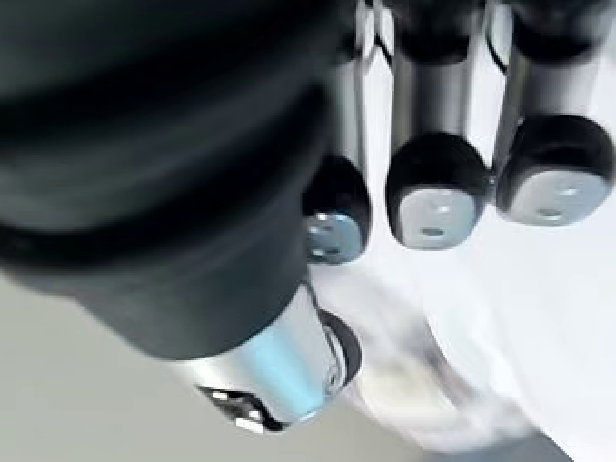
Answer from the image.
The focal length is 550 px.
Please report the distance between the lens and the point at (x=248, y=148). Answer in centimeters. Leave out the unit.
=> 6.9
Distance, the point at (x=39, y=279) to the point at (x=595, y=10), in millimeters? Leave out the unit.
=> 90
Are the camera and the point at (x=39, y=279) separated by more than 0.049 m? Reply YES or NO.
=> YES
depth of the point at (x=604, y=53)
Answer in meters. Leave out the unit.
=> 0.192
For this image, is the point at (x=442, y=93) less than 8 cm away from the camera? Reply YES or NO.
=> NO
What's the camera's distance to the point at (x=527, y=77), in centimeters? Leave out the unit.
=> 10.2
